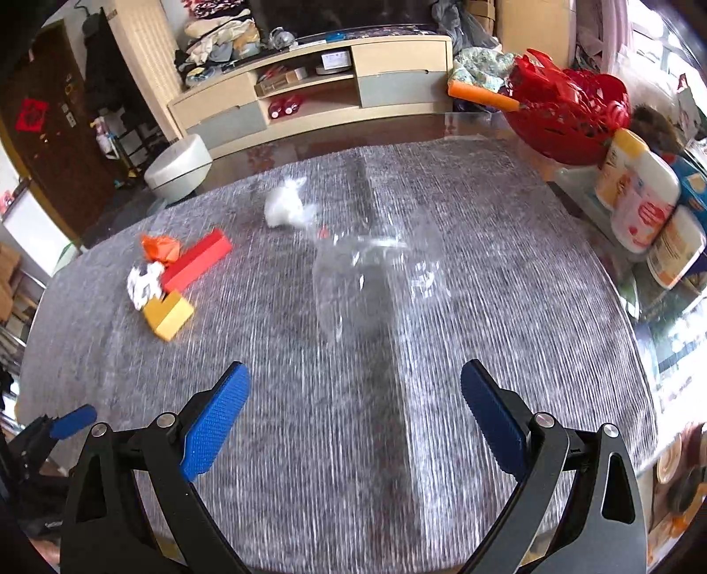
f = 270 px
Nearer to camera: point (335, 178), or point (179, 107)?
point (335, 178)
Camera-to-point (451, 349) range? Answer in centimeters. Just the number.
16.2
How far is point (319, 290) from me, looking through this camera? Answer in centimeters. Just the number.
20.4
What's the length of the vector from point (335, 178) to point (207, 447)? Answer in centimeters. Just the number.
27.7
Find the distance between point (179, 107) and point (451, 349). Answer in centimeters. Just the number.
164.0
Report the depth value at point (207, 447). Answer in centimeters. Just the number.
6.9
Which has more distance from the camera: point (428, 222) or point (376, 436)?
point (428, 222)
